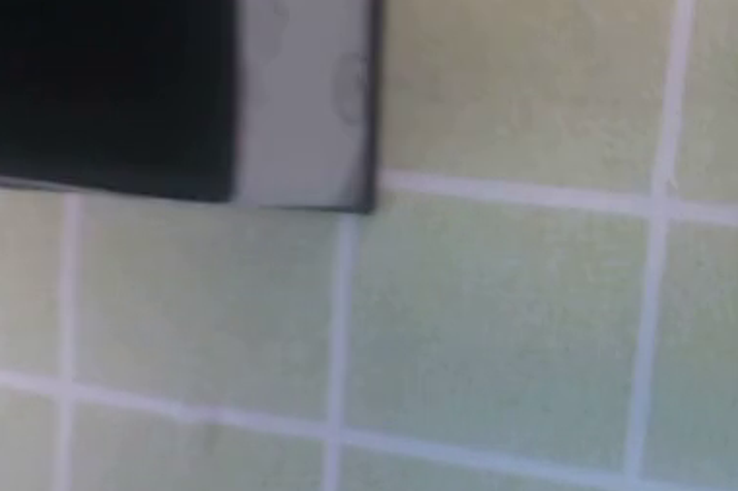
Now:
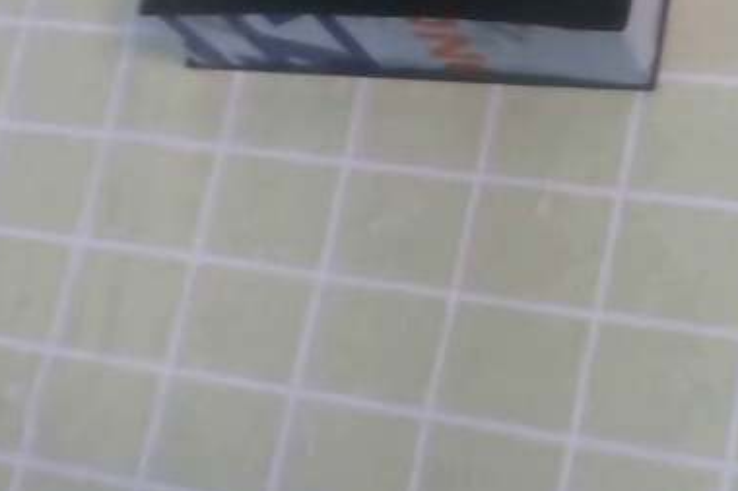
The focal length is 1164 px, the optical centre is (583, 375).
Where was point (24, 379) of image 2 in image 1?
out of view
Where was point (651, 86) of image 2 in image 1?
[366, 208]
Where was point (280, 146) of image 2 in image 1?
out of view
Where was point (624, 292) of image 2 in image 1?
out of view
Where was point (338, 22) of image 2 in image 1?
out of view
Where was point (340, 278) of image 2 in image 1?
out of view
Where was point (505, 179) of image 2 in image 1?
[125, 399]
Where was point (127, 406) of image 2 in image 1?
out of view
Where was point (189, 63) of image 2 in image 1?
out of view
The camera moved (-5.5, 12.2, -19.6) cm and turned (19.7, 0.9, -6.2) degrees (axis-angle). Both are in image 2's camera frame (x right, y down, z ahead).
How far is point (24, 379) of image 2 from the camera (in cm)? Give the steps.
In image 1: out of view, so can't triangulate
Depth ≈ 40.5 cm
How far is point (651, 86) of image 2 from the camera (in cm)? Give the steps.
In image 1: (366, 208)
Lens distortion: small
Without the rotation = (366, 208) rotated by (-19.7, -0.9, 6.2) degrees = (343, 588)
Parallax in y = 588 - 86 = 502 px
Pixels from centre = 588 - 375 = 213 px
Depth = (focal length * move down - pixels from centre * move ahead) / parallax = (1164 * 12.2 - 213 * (-19.6)) / 502 = (14200.8 - (-4174.8)) / 502 = 18375.6 / 502 = 36.6 cm
